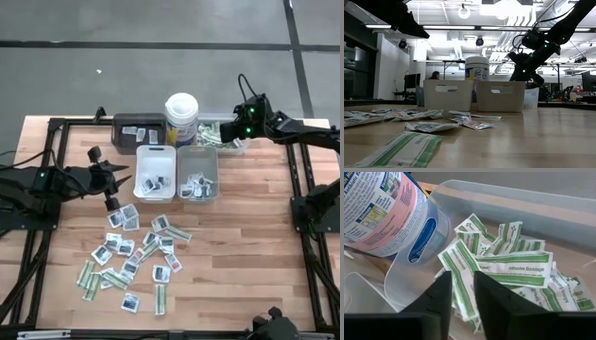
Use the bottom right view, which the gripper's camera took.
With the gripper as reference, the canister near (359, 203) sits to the left.
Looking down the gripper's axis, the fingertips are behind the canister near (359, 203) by 36 millimetres.
